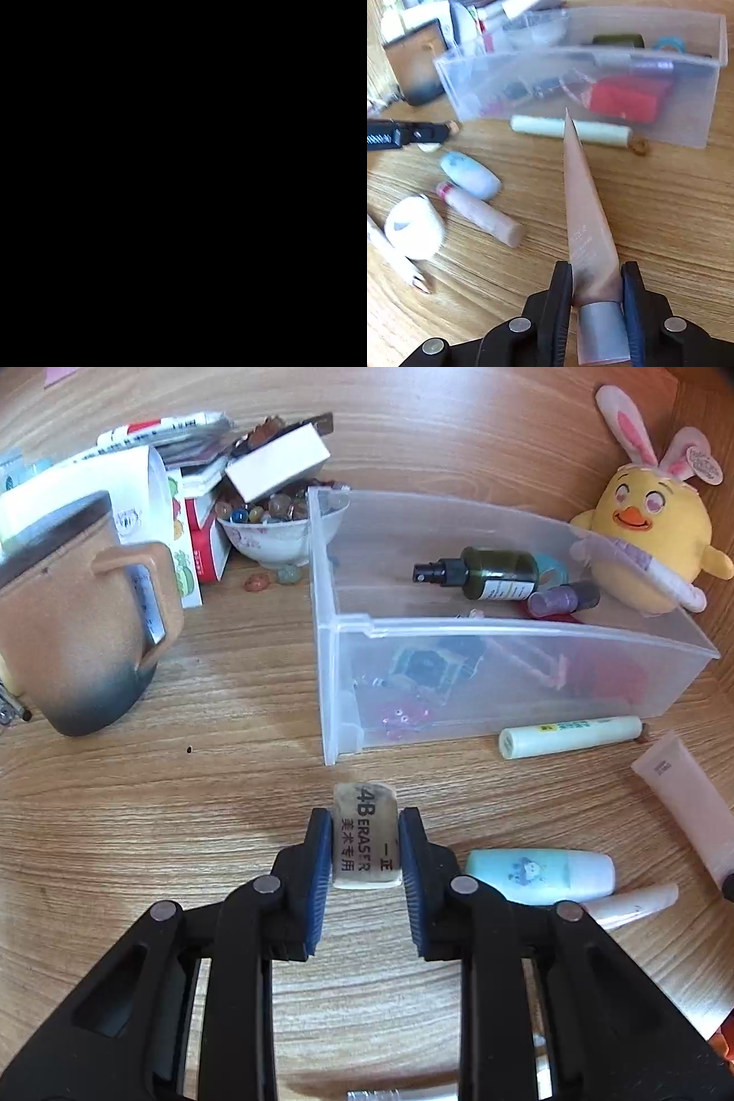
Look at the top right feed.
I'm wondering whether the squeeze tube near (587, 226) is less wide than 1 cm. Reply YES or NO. NO
